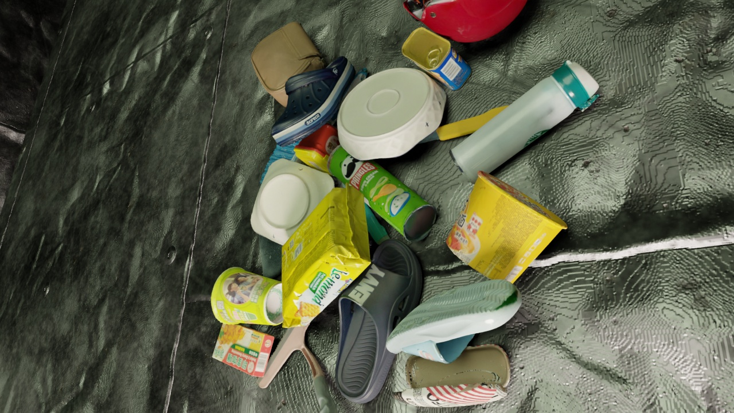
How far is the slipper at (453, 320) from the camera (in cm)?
71.8
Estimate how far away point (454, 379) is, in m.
0.689
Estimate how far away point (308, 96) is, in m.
0.945
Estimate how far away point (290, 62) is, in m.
1.129
